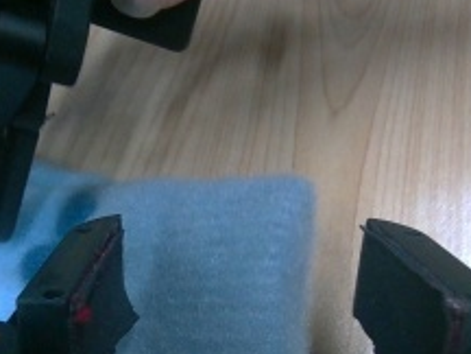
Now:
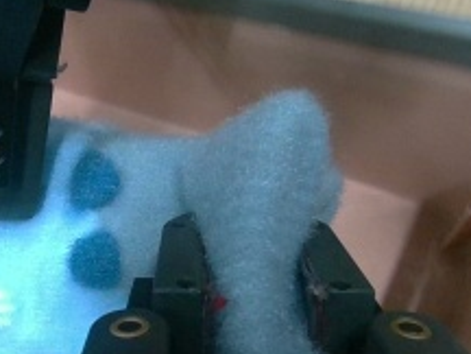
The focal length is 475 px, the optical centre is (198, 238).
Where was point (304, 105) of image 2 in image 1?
moved
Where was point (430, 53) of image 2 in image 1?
out of view
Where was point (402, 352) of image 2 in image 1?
on the gripper
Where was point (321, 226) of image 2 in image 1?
on the gripper
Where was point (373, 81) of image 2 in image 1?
out of view
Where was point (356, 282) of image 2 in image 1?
on the gripper
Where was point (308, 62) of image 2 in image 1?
out of view
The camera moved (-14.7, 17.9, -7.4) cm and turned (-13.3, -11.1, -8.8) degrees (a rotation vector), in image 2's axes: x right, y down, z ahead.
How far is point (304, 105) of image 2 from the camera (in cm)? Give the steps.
Match in image 1: it moved, so can't triangulate
Depth by eye ≈ 9.2 cm
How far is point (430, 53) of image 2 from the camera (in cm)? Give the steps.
Match in image 1: out of view, so can't triangulate
Depth by eye ≈ 11.2 cm
